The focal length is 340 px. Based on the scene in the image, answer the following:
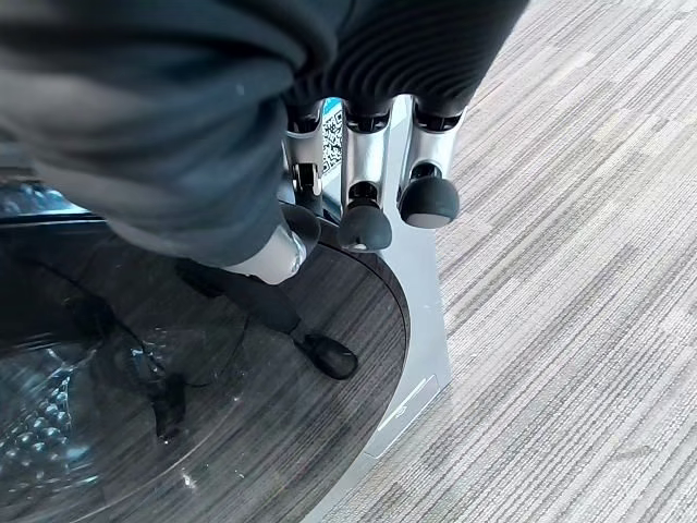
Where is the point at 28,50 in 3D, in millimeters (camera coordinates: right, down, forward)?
(-32, -24, 36)

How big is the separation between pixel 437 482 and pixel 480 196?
503 mm

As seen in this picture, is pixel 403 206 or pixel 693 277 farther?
pixel 693 277

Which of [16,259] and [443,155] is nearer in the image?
[443,155]

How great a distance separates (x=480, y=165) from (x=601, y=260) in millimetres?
286

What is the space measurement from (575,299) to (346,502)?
462mm

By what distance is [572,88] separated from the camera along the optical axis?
745 millimetres

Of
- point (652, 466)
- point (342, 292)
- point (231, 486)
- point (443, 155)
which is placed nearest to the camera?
point (443, 155)

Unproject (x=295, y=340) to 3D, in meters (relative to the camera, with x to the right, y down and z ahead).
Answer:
(-0.027, 0.046, 0.252)

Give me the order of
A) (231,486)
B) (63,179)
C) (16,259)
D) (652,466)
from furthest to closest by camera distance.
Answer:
(652,466) > (231,486) > (16,259) > (63,179)

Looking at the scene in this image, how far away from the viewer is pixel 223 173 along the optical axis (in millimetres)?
60

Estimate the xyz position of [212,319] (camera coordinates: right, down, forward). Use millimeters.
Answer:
(-71, 25, 206)

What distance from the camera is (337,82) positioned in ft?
0.241

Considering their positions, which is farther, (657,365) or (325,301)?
(657,365)

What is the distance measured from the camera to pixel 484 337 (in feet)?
1.788

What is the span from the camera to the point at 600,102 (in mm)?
711

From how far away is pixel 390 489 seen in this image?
1.571 ft

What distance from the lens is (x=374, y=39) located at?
0.062 metres

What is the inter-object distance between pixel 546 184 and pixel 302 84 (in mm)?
725

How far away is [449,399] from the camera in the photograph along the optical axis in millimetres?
516

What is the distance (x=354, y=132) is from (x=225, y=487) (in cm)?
30.1

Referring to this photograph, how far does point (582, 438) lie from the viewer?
457mm

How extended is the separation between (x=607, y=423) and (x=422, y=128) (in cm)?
54.3
